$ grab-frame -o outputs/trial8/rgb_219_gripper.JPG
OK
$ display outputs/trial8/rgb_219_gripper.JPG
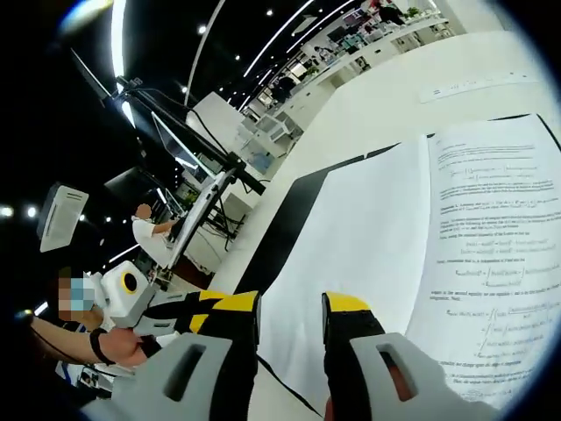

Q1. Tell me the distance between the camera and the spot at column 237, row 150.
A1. roughly 3965 millimetres

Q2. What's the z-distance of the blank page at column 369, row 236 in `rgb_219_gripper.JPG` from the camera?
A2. roughly 167 millimetres

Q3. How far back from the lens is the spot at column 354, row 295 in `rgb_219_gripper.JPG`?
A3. roughly 140 millimetres

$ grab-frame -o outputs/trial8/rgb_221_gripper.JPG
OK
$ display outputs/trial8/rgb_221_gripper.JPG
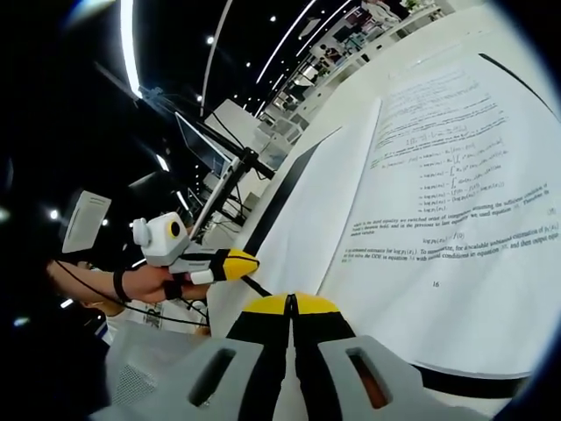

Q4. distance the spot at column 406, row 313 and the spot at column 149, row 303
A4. roughly 360 millimetres

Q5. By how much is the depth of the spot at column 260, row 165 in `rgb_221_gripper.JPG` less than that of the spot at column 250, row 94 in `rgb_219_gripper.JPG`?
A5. 3869 millimetres

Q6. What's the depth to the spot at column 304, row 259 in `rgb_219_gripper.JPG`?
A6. roughly 223 millimetres

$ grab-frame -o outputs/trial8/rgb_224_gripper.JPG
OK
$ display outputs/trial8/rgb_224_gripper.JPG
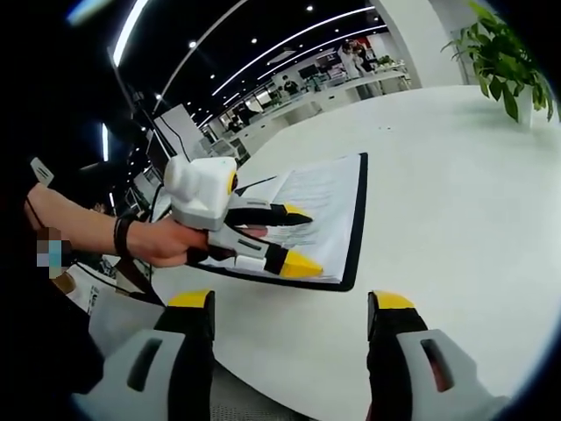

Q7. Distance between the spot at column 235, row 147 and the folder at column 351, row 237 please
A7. roughly 3328 millimetres

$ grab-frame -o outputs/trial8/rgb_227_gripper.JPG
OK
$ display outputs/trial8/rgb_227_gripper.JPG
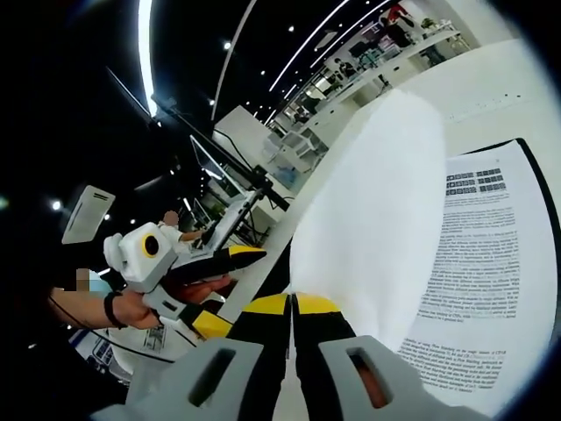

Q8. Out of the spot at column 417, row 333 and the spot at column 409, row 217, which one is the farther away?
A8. the spot at column 409, row 217

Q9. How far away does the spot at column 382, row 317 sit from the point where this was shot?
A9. roughly 137 millimetres

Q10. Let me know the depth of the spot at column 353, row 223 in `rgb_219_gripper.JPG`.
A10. roughly 197 millimetres

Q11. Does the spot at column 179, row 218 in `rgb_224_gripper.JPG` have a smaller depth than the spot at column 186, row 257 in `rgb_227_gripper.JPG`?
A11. yes

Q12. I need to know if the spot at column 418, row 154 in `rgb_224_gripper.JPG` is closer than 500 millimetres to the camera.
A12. yes

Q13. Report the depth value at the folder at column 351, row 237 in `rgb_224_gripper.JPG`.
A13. roughly 233 millimetres

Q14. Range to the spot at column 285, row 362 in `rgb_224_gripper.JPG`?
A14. roughly 146 millimetres

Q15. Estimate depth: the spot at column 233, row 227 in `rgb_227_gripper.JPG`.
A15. roughly 491 millimetres

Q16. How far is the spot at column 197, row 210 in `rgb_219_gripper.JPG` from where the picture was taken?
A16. roughly 411 millimetres

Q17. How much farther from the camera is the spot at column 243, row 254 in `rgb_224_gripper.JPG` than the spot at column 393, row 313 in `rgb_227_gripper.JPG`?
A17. 52 millimetres

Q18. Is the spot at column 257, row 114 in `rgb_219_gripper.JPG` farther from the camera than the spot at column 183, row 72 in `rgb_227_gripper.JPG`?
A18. yes

